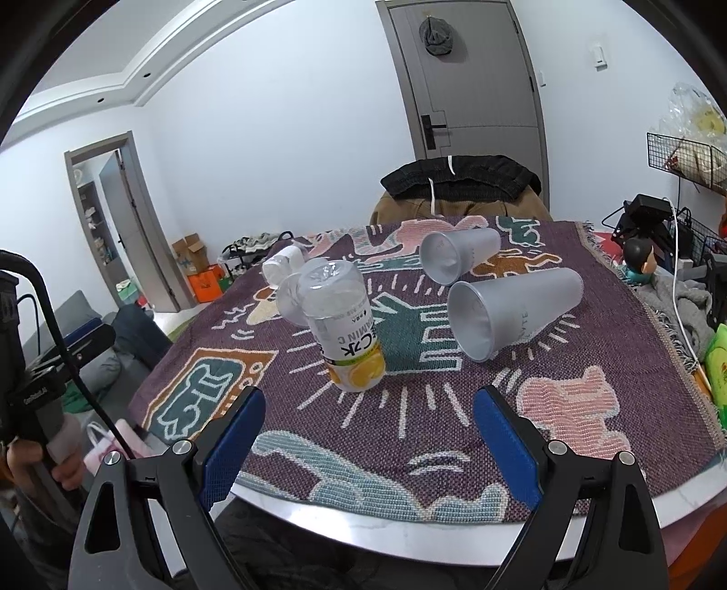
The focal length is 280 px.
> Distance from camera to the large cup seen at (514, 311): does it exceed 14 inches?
no
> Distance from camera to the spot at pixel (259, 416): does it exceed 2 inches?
yes
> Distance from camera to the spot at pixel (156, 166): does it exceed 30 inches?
yes
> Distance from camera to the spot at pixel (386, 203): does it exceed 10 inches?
yes
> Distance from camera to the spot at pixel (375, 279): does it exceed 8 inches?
yes
